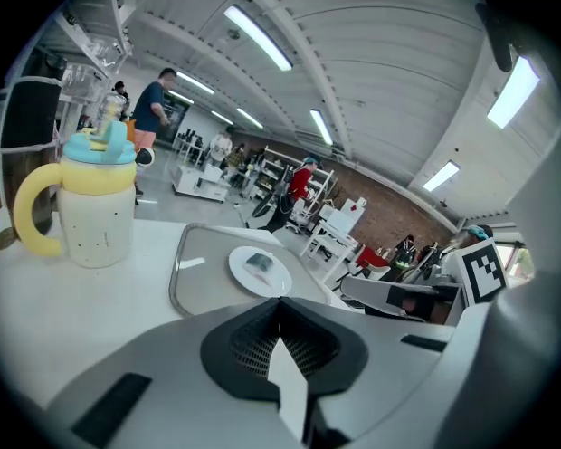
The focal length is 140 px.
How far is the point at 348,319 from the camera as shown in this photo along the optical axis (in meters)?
0.066

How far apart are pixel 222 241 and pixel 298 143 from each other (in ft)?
17.250

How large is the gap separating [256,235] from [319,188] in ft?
11.950

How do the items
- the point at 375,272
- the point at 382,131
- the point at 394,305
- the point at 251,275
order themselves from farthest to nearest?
1. the point at 382,131
2. the point at 375,272
3. the point at 251,275
4. the point at 394,305

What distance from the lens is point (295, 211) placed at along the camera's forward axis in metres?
3.444

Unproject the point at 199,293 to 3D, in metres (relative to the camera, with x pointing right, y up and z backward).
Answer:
(-0.126, -0.107, -0.180)

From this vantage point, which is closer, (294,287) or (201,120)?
(294,287)

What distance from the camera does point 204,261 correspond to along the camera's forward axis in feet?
0.800

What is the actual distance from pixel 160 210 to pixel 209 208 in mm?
845

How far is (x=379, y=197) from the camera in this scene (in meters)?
3.367

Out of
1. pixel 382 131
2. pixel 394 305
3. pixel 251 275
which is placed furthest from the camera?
pixel 382 131

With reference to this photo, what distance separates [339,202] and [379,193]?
3.875 ft

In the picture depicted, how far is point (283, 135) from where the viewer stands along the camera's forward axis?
4816 millimetres

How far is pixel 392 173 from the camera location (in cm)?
308.2

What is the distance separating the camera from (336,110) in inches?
83.30

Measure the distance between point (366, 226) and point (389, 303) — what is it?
161.46 inches

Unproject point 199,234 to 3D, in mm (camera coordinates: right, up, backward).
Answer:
(-196, -22, -304)

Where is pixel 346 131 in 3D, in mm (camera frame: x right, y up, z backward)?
(1527, 2181, -2713)

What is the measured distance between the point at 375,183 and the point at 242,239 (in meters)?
4.329

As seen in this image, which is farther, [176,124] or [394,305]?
[176,124]

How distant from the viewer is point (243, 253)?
329mm

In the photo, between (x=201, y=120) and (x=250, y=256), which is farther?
(x=201, y=120)

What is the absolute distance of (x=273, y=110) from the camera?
329.6cm
